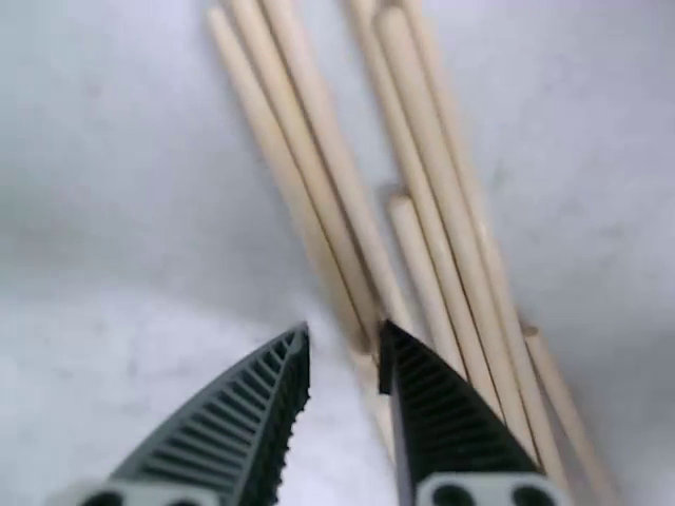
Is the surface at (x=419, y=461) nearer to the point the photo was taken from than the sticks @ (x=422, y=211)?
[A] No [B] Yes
B
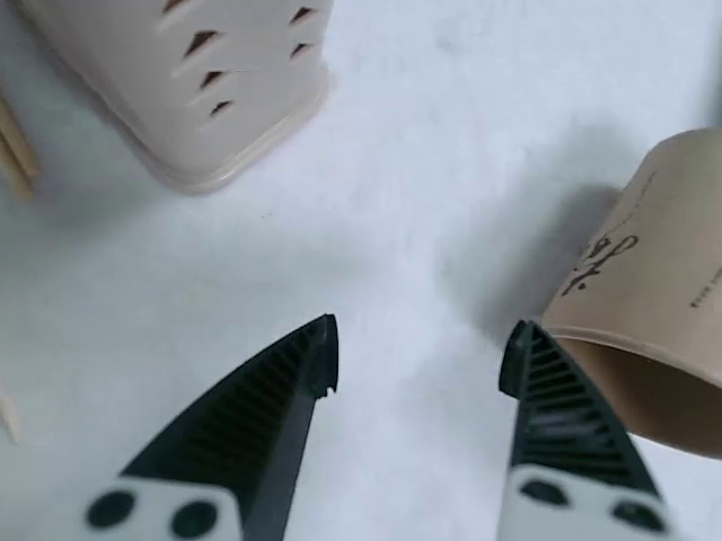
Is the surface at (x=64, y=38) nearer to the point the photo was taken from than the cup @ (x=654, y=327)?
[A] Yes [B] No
A
